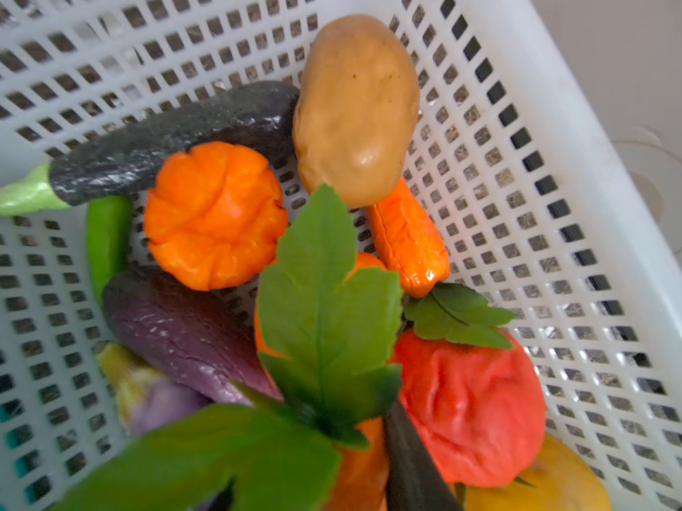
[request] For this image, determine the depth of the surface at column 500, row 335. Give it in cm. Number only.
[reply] 12.8
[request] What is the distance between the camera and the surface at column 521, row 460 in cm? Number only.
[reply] 11.7
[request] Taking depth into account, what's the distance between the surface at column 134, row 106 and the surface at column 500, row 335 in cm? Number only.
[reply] 21.2
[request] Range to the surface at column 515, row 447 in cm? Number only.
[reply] 11.6
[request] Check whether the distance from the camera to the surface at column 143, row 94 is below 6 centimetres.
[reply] no
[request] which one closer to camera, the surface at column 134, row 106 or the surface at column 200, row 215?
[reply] surface at column 200, row 215
